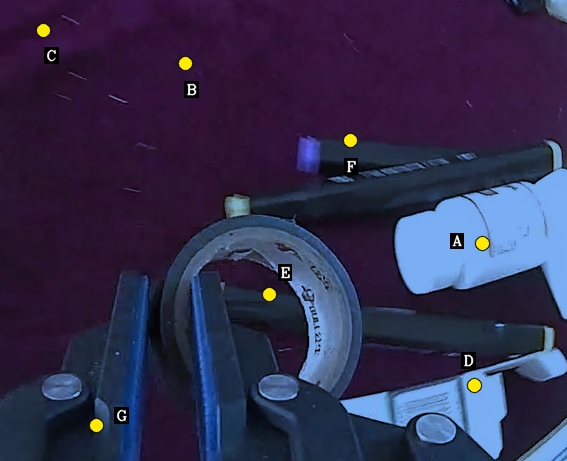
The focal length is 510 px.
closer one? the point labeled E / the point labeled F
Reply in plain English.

The point labeled E is nearer the lens.

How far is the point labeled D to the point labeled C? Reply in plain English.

27 cm or so.

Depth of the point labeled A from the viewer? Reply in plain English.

Maybe 18 cm.

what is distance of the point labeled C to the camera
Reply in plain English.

25 cm.

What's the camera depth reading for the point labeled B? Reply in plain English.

Somewhere near 24 cm.

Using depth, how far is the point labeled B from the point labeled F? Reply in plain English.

It's about 9 cm.

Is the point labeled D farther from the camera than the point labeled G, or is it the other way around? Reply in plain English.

The point labeled D lies farther out.

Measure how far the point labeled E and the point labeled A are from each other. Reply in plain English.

About 8 cm apart.

